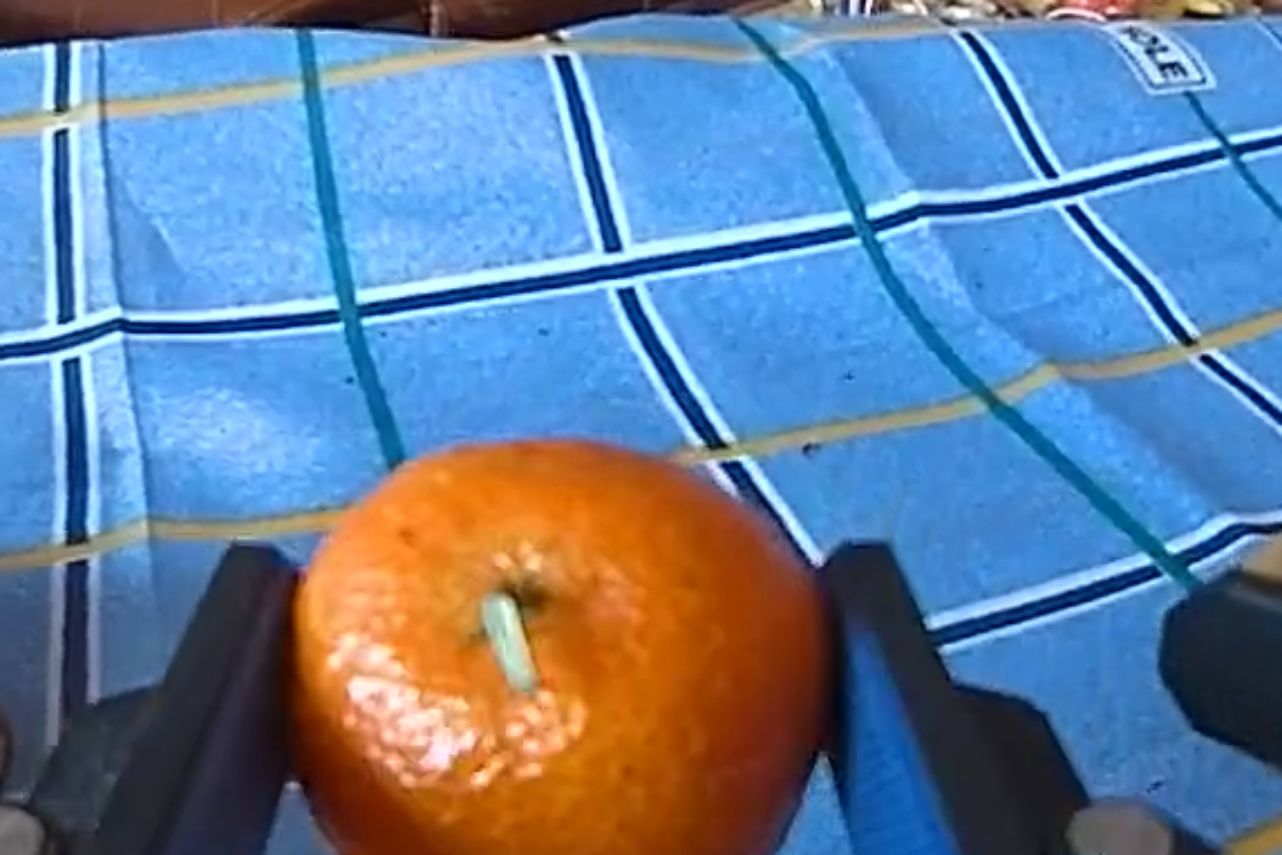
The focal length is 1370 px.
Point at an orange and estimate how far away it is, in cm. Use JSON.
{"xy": [558, 690], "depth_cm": 9.4}
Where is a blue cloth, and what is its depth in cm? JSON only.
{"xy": [486, 229], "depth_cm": 38.9}
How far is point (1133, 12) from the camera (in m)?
1.864
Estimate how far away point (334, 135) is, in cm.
40.0
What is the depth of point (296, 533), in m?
0.300
